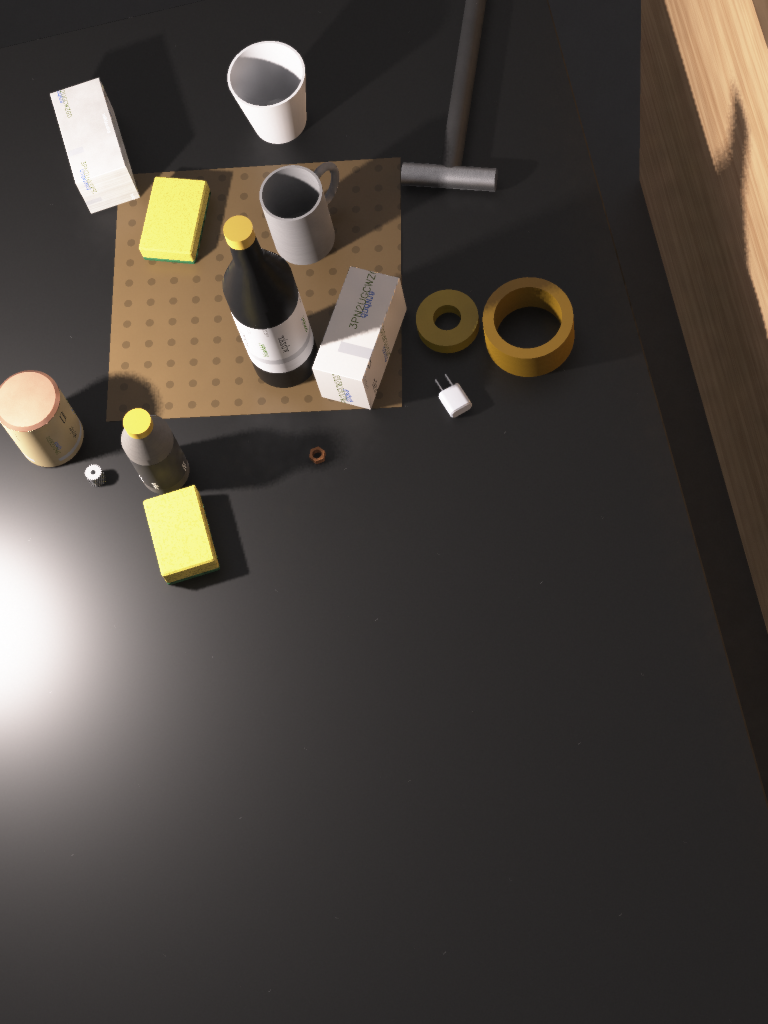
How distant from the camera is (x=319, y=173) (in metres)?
2.251

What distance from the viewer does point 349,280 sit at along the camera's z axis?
7.254 ft

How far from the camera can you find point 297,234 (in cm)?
224.5

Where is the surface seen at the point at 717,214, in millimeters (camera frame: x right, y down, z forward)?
(409, -365, 2434)

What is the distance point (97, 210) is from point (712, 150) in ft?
2.418

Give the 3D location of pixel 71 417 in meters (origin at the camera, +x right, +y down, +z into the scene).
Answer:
(-0.348, -0.105, 2.213)

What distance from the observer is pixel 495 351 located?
7.238ft

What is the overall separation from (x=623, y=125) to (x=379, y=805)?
1455 mm

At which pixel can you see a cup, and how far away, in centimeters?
(270,85), 237.4 centimeters

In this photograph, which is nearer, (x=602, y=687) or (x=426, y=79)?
(x=602, y=687)

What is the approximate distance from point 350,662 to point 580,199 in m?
0.612

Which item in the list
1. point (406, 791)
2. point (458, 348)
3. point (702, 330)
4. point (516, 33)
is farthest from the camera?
point (702, 330)

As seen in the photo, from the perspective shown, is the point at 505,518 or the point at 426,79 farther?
the point at 426,79

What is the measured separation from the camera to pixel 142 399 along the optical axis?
2274 millimetres

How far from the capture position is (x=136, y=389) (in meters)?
2.279

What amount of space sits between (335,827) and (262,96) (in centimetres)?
89.1

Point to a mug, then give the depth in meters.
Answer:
[297,200], 2.309 meters

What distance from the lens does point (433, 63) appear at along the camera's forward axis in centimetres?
239.3

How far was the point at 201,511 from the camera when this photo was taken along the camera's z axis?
218.2cm
